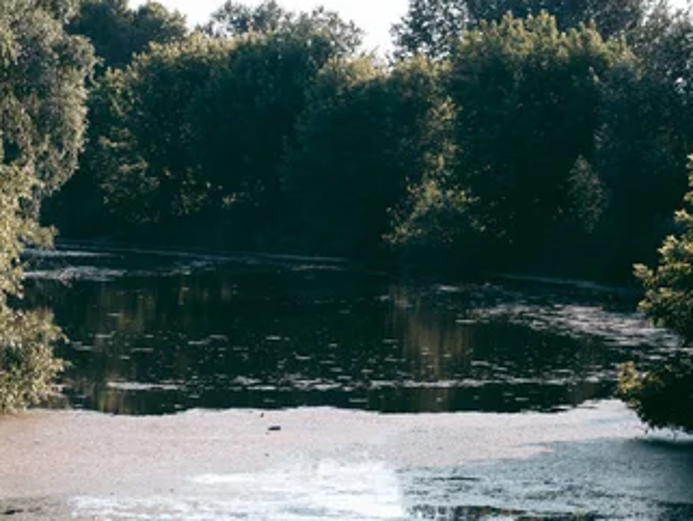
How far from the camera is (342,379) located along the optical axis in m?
33.5

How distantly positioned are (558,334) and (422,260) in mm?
34950

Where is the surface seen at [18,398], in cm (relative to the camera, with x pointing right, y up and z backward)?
(-557, -235, -2526)

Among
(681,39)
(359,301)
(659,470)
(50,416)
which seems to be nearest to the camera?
(659,470)

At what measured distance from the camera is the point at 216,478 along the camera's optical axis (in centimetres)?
1876

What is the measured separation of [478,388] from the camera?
3256 centimetres

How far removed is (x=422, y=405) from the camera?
2967cm

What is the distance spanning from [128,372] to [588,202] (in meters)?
44.0

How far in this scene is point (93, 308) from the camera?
5034cm

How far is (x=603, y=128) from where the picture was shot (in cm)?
7031

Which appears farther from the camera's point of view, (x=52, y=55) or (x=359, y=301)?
(x=359, y=301)

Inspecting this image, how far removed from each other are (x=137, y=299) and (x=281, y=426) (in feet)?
98.9

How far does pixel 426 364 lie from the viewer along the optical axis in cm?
3696

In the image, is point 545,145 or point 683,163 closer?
point 683,163

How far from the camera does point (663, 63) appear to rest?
68.6m

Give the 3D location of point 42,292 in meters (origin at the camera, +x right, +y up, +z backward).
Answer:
(-11.42, -1.22, -55.68)

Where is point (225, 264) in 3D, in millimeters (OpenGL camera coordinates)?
(-6357, -229, -78329)

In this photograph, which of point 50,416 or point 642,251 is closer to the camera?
point 50,416

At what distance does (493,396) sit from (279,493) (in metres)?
14.0

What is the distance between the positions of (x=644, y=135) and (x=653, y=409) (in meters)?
46.9

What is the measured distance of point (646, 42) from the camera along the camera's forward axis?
75918 millimetres

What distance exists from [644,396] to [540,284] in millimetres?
45859

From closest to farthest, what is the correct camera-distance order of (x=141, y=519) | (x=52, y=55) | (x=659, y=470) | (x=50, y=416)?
(x=141, y=519) → (x=659, y=470) → (x=50, y=416) → (x=52, y=55)
